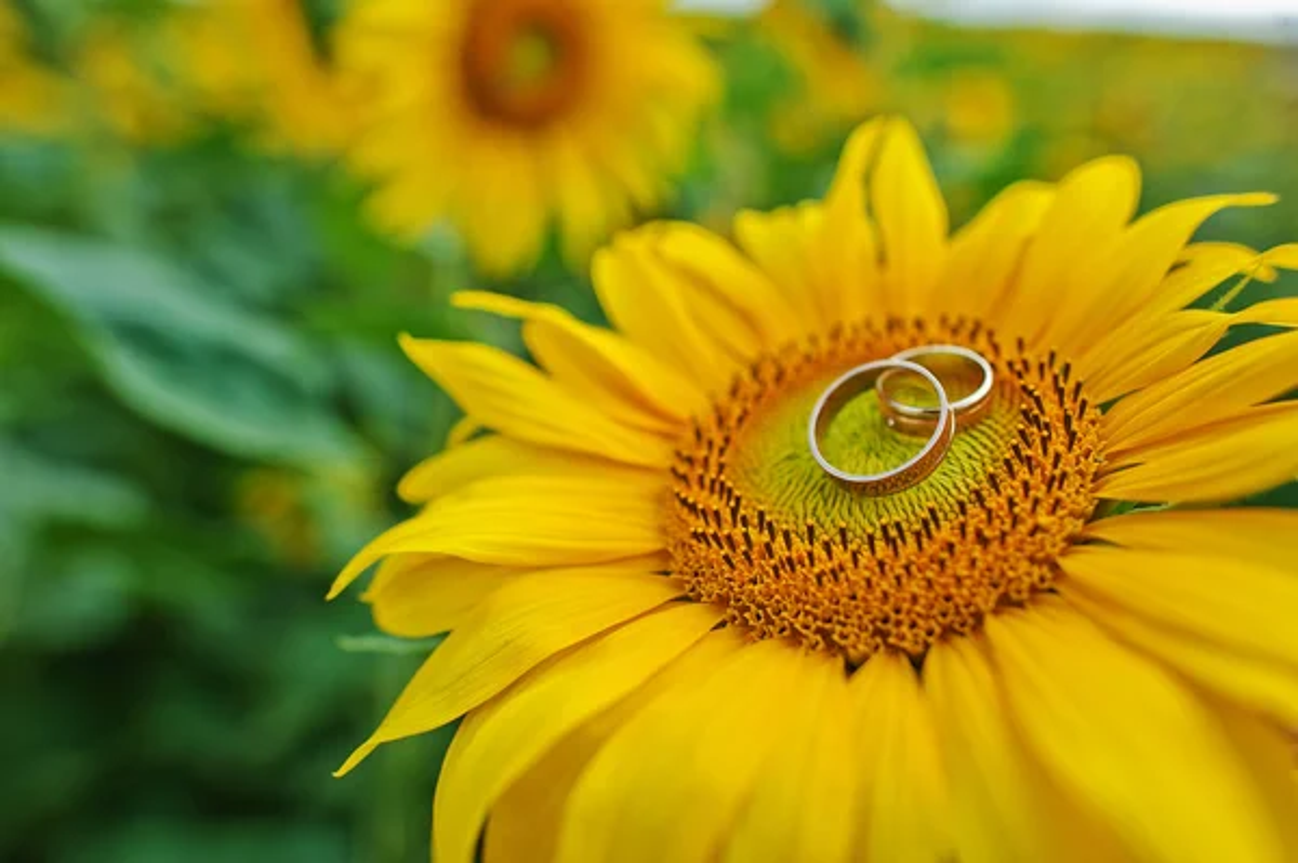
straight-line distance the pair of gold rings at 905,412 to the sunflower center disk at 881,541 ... 3.1 cm
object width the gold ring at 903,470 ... 2.1 cm
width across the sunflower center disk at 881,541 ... 6.4 cm
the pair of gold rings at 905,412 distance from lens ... 32.3 cm
